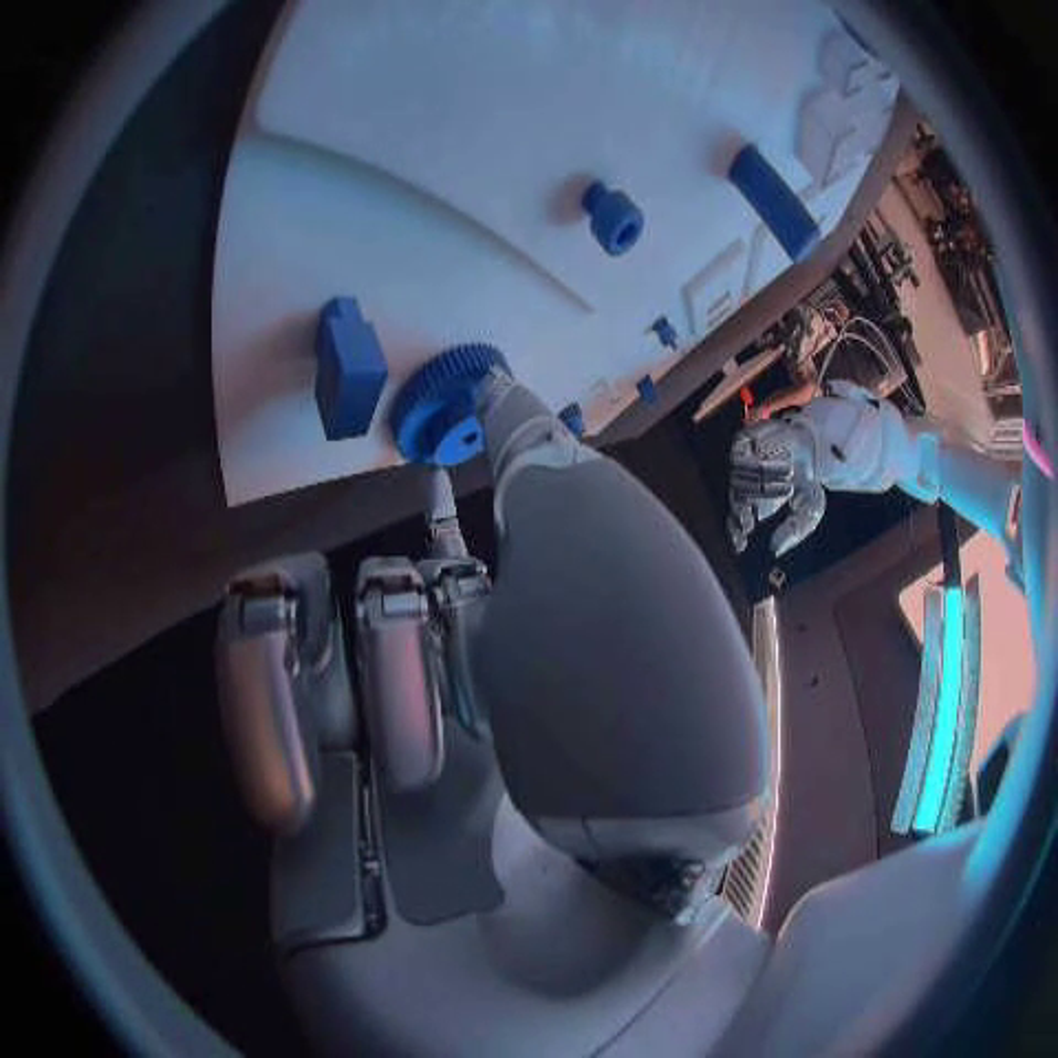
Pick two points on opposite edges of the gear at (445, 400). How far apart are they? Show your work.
Physical size ≈ 4.6 cm
Edge pixels: (425, 463), (463, 345)
Apparent size = √((463 - 425)² + (463 - 345)²) = 124 px
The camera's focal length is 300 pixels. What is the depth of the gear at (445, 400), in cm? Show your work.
Depth = focal length × physical size / apparent size = 300 × 4.6 / 124 = 11.1 cm
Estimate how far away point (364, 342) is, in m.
0.06
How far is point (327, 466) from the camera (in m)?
0.12
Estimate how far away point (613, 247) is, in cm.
6.3
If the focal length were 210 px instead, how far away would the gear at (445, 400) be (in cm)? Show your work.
Depth = focal length × physical size / apparent size = 210 × 4.6 / 124 = 7.8 cm
